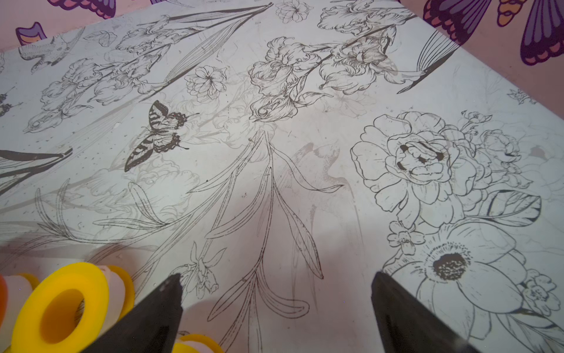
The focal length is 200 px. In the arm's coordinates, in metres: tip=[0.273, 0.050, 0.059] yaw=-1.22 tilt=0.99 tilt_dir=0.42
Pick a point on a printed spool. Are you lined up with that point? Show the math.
Printed spool: at (48, 331)
Where the gripper would land if lowered straight down: (286, 289)
Offset right in the picture ≈ -0.151 m
Offset up in the picture ≈ -0.023 m
Picture right, in the arm's axes = (cos(yaw), sin(yaw)) = (cos(-1.22), sin(-1.22)) = (0.344, -0.939)
Picture up, in the arm's axes = (-sin(yaw), cos(yaw)) = (0.939, 0.344)
Move = offset right · picture right + offset up · picture up = -0.151 · (0.344, -0.939) + (-0.023) · (0.939, 0.344) = (-0.074, 0.134) m
New position = tip + move = (0.273, 0.050) + (-0.074, 0.134) = (0.199, 0.184) m
Length of the move = √((-0.074)² + 0.134²) = 0.153 m
Lined up (within 0.02 m)? 0.153 ≥ 0.02, so no
